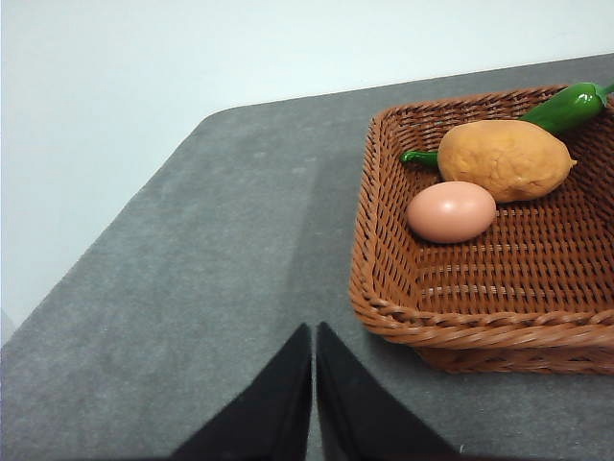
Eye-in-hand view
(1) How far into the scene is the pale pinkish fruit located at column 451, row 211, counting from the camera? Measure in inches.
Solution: Looks like 11.5 inches.
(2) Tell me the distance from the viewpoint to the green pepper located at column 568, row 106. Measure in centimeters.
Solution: Close to 34.3 centimeters.
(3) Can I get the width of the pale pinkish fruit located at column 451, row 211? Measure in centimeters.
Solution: About 6.0 centimeters, judging by the image.
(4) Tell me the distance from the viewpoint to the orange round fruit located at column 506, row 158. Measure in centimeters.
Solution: The camera is 30.7 centimeters from the orange round fruit located at column 506, row 158.
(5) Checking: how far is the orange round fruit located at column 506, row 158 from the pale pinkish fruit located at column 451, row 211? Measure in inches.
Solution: The distance is about 2.3 inches.
